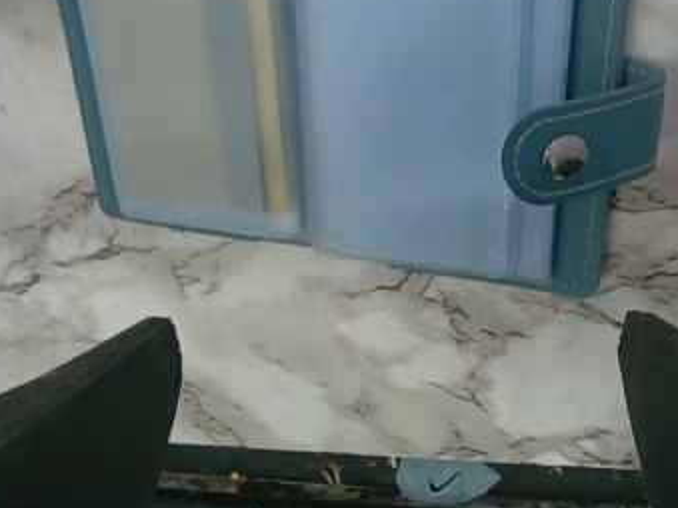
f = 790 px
To drop the metal snap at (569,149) out of the shot soonest, which way should the camera pan, left or right? -> left
If the metal snap were pushed to the right in the image, would it end up nearer the photo's centre? -> no
